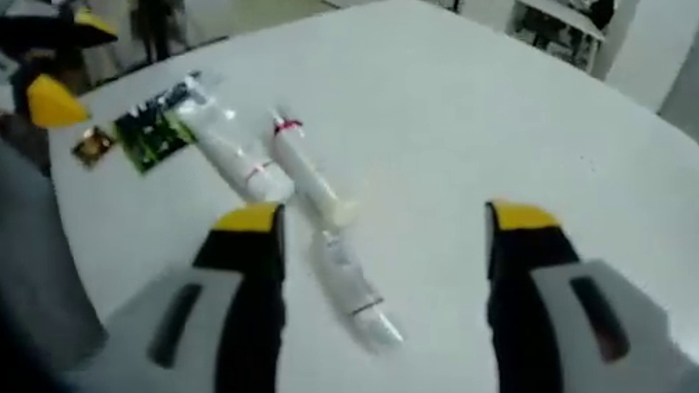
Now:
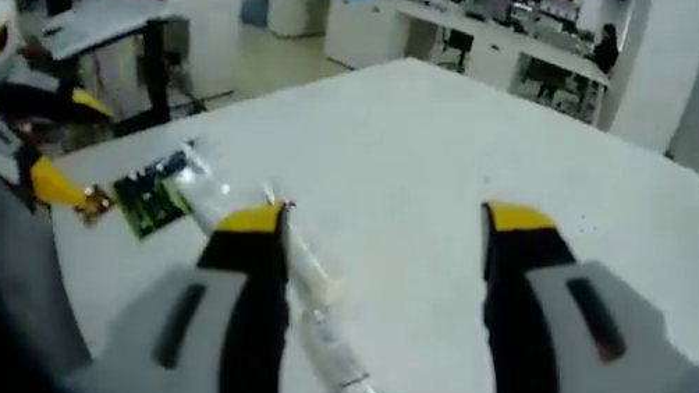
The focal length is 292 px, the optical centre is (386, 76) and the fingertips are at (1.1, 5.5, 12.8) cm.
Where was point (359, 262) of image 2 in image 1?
[368, 184]
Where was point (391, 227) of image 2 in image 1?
[398, 151]
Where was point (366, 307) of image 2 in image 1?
[377, 231]
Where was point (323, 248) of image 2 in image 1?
[331, 168]
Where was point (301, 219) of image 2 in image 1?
[309, 142]
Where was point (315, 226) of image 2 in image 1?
[323, 147]
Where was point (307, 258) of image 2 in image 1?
[314, 179]
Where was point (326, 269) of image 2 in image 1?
[336, 190]
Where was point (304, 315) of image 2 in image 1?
[314, 236]
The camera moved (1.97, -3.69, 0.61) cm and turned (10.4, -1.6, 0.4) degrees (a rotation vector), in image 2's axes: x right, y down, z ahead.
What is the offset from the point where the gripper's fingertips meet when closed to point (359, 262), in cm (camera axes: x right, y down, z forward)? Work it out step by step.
Match in image 1: (368, 184)
Lens distortion: too large to triangulate
Estimated depth ≈ 28.2 cm
Right of the camera ≈ -3.0 cm
Down from the camera ≈ 21.1 cm
From the fingertips = (right, down, depth) - fingertips = (-3.0, 21.1, 28.2) - (1.1, 5.5, 12.8) = (-4.1, 15.6, 15.4) cm
Between the fingers? no
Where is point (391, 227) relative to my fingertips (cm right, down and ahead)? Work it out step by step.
Match in image 1: (398, 151)
Lens distortion: too large to triangulate
Estimated depth ≈ 34.5 cm
Right of the camera ≈ 0.7 cm
Down from the camera ≈ 19.8 cm
From the fingertips = (right, down, depth) - fingertips = (0.7, 19.8, 34.5) - (1.1, 5.5, 12.8) = (-0.4, 14.3, 21.7) cm
Between the fingers? no
